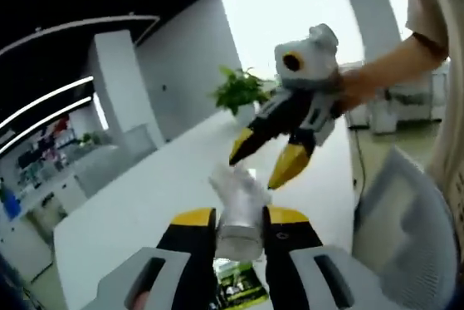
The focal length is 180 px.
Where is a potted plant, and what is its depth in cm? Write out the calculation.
Location: (236, 95)
Edges: (225, 108), (250, 74)
Size in pixels = √((250 - 225)² + (108 - 74)²) = 42 px
Actual size ≈ 26.6 cm
Distance from the camera = focal length · actual size / size in pixels = 180 · 26.6 / 42 = 114.0 cm
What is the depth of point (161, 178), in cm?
75.7
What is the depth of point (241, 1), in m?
1.990
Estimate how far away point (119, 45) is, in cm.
213.7
